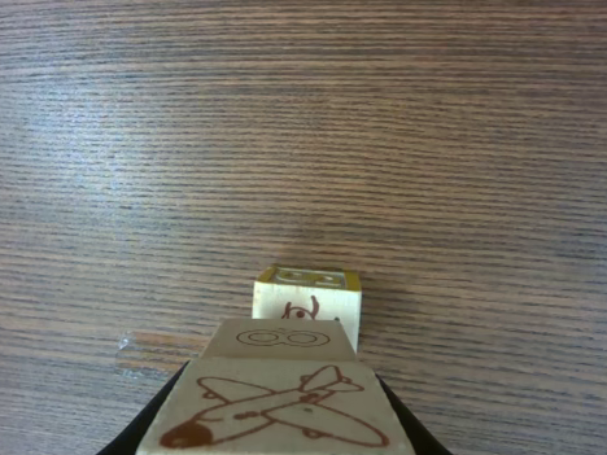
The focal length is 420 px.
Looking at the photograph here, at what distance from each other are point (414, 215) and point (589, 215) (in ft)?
0.179

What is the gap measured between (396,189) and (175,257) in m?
0.081

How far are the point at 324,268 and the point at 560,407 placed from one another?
0.296 ft

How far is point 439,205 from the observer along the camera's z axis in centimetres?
14.2

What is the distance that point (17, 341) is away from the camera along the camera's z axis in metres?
0.156

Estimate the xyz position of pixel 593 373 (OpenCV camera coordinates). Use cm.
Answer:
(9.4, 4.8, 14.2)

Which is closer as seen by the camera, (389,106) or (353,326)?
(353,326)

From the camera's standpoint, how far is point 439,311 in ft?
0.473

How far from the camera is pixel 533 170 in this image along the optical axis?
139 mm

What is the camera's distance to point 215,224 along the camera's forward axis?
147 millimetres

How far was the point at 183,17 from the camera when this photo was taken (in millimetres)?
143

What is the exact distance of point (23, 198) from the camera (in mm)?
152

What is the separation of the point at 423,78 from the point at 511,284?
2.90 inches

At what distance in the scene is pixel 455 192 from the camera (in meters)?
0.141

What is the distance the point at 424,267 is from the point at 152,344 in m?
0.101

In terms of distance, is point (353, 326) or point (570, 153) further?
point (570, 153)

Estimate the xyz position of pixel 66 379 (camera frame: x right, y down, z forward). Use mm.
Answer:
(-91, 58, 155)

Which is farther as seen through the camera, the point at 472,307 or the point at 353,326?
the point at 472,307

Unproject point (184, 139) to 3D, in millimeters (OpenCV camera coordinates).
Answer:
(-42, -31, 146)

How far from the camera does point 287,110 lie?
143 millimetres
